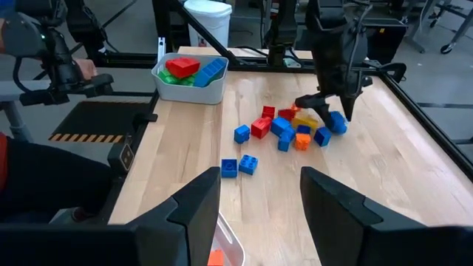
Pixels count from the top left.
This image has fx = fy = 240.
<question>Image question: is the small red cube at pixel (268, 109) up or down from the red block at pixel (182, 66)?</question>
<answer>Down</answer>
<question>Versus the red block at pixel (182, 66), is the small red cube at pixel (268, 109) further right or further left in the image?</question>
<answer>Right</answer>
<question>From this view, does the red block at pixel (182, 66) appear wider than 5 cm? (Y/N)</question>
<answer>Y</answer>
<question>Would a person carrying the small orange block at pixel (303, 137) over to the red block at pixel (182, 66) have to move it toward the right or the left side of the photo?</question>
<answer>Left</answer>
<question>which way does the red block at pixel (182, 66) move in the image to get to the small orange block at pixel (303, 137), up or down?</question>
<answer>Down</answer>
